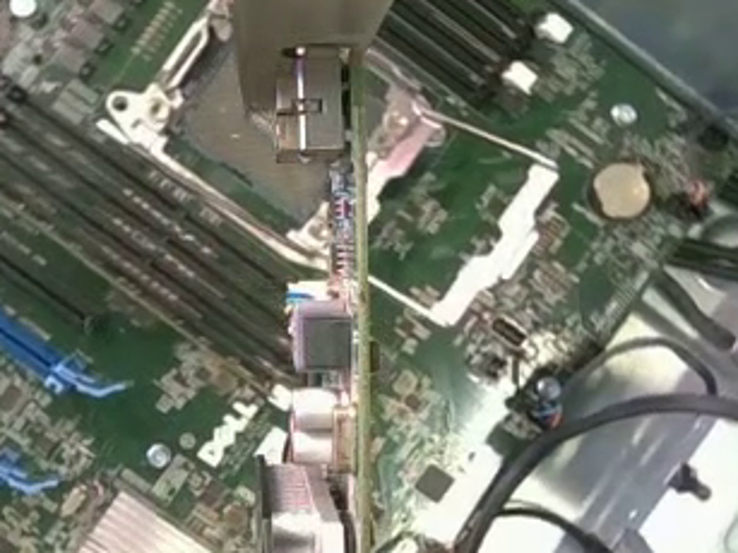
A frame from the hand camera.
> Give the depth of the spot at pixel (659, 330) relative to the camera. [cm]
~36.3 centimeters.
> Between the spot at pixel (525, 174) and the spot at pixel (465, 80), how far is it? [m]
~0.039 meters.
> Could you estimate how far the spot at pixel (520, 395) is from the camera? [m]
~0.343 meters.
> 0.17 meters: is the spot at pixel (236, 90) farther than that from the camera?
Yes.
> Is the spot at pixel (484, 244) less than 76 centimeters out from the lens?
Yes.
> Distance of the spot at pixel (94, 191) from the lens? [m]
~0.321 meters.
